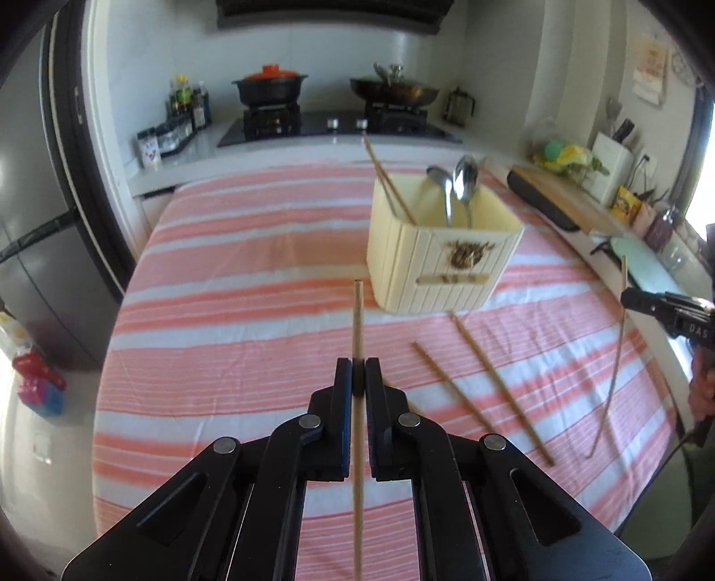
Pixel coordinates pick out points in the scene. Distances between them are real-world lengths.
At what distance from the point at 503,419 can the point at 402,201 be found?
0.283m

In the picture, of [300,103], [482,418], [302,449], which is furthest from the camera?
[300,103]

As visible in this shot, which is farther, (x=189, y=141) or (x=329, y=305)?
(x=189, y=141)

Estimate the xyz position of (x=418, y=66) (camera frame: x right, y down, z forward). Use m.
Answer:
(0.289, -1.040, 0.907)

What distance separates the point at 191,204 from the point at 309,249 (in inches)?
12.53

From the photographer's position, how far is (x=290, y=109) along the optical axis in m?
0.748

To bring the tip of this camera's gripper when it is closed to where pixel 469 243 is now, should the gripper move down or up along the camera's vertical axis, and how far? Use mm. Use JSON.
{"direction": "up", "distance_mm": 90}

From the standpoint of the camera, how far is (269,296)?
0.336m

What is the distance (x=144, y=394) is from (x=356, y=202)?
1.540ft

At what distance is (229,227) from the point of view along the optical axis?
1.413 ft

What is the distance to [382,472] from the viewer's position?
0.207ft

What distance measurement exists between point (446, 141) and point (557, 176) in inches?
15.58

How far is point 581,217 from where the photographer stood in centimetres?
45.5

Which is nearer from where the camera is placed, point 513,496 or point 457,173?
point 513,496

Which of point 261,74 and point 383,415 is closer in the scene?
point 383,415

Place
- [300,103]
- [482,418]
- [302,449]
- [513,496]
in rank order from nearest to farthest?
[513,496] < [302,449] < [482,418] < [300,103]

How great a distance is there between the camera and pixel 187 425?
215 mm

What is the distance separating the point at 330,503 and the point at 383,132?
87.3 centimetres

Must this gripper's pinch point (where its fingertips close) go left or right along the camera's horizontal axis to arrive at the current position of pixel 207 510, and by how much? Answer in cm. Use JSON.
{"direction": "left", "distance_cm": 3.3}

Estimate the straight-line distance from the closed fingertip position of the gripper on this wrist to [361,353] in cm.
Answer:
0.8

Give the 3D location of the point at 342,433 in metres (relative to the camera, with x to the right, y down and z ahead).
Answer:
(-0.004, 0.040, 0.074)

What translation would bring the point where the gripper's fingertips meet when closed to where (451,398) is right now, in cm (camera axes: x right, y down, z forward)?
(10.0, 7.2, 13.0)

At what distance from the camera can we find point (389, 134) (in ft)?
2.375

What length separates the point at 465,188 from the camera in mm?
338

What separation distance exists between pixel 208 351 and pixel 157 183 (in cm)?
55.7

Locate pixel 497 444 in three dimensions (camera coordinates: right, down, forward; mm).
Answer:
(39, 41, 61)

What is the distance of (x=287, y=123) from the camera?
2.416ft
